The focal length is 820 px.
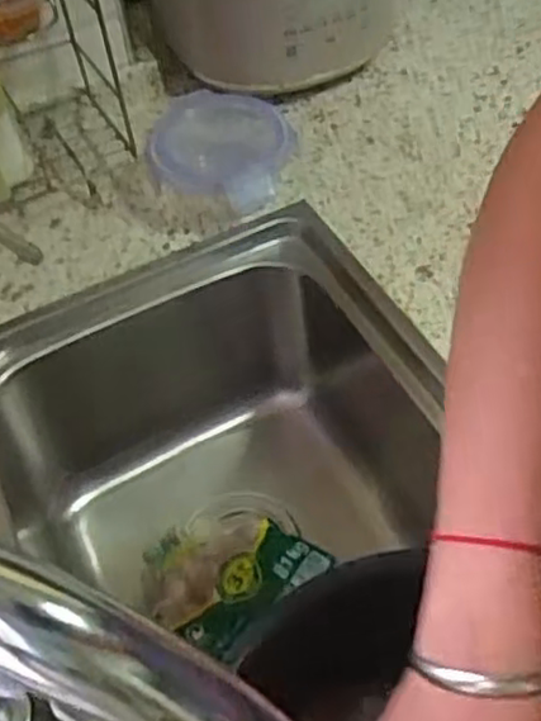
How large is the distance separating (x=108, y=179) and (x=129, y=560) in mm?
379

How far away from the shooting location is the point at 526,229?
34.8cm

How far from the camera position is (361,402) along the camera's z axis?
849 millimetres

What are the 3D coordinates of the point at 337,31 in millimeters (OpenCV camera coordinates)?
(67, -331, 789)

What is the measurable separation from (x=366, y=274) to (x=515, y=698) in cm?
42.4

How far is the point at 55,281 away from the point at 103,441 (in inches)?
6.49

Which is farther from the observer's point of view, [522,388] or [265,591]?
[265,591]

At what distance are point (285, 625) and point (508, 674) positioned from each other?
0.378 feet

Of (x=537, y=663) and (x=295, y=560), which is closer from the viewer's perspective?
(x=537, y=663)

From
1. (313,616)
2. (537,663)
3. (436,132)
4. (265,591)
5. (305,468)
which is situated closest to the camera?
(537,663)

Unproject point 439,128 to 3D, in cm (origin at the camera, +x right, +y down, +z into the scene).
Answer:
(17.2, -23.7, 80.6)

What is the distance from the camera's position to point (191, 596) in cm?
72.2

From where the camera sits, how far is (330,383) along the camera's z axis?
833 mm

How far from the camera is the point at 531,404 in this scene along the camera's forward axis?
1.094ft

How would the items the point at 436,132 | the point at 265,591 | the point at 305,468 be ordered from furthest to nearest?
the point at 305,468 → the point at 436,132 → the point at 265,591

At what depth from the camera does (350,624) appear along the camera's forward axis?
1.379 feet

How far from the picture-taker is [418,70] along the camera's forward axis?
875 mm

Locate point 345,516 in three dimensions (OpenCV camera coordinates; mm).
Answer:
(81, 164, 886)

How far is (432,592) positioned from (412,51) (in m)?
0.713

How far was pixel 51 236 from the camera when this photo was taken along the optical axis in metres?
0.755

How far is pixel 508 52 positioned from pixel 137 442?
591 mm

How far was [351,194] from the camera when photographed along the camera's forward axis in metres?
0.760

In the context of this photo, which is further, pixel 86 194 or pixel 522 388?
pixel 86 194
